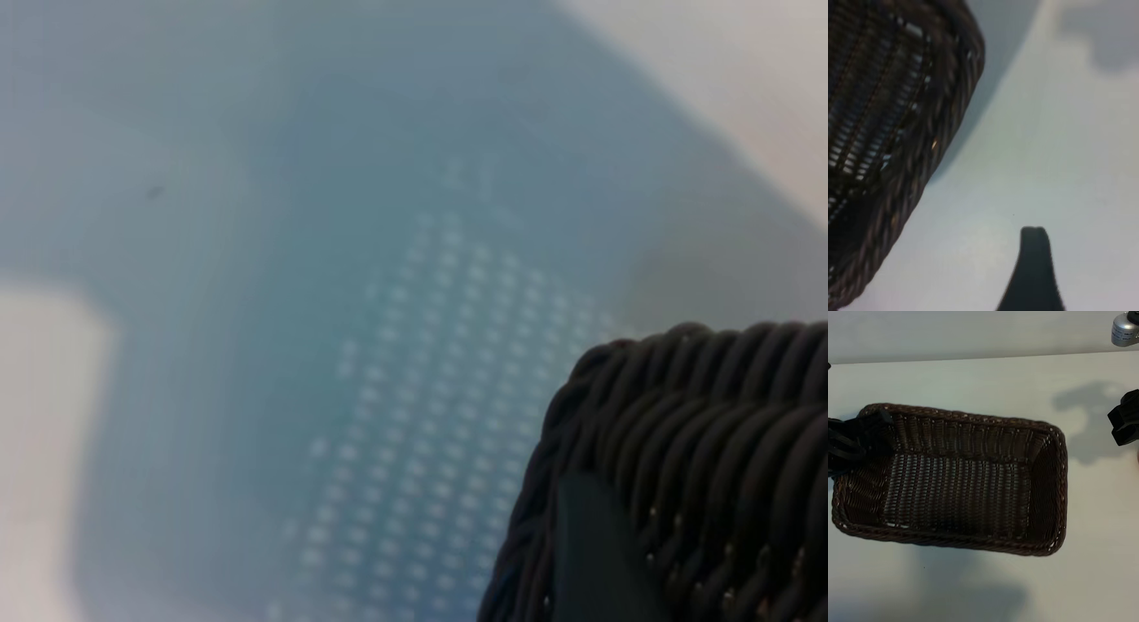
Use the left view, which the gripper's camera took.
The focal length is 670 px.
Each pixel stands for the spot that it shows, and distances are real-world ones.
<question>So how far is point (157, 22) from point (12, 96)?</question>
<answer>Roughly 0.033m.</answer>
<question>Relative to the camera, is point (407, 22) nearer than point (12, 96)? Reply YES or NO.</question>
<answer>NO</answer>
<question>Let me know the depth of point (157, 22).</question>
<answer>Around 0.144m.</answer>
